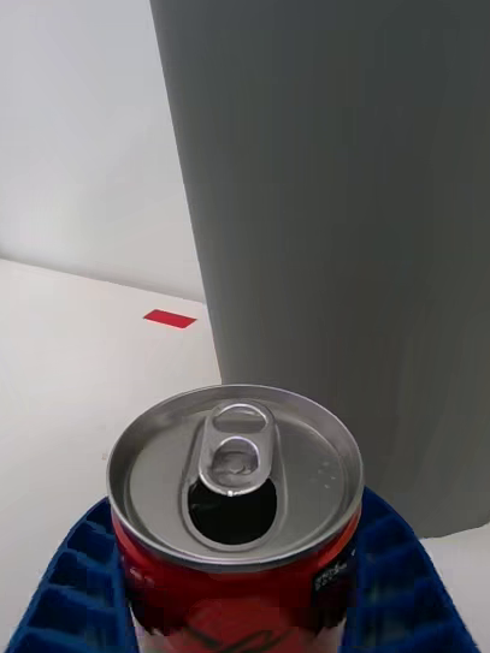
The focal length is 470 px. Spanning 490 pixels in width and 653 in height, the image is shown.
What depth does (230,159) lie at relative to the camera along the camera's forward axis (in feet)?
0.478

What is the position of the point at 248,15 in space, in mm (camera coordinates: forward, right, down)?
(118, 1, -77)

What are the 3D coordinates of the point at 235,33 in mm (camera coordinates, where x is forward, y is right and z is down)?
(122, -2, -76)

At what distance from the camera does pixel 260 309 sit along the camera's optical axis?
0.168 metres

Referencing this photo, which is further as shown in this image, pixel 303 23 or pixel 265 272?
pixel 265 272

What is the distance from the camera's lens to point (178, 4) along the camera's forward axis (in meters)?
0.134

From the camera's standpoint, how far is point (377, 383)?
0.523ft

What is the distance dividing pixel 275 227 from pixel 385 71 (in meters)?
0.052

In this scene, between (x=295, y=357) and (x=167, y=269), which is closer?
(x=295, y=357)

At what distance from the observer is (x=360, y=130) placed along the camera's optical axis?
0.391 ft

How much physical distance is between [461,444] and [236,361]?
9.2 centimetres

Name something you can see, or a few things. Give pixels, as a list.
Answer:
- can [237, 542]

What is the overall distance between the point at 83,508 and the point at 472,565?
0.564ft

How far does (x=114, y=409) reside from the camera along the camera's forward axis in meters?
0.290

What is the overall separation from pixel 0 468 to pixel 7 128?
1.197ft

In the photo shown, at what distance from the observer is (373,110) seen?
0.379ft

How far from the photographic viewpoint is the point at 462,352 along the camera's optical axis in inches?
5.86

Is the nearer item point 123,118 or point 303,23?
point 303,23
